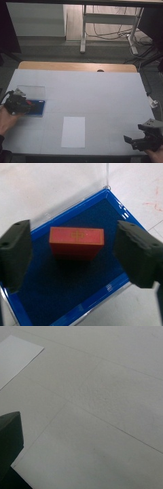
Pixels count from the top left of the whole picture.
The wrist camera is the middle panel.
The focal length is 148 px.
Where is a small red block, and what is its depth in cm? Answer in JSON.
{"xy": [76, 242], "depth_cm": 9.3}
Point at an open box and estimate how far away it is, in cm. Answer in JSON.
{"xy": [65, 295], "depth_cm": 11.8}
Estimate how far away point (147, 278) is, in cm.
7.5
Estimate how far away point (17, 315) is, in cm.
11.4
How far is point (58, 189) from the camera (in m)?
0.169
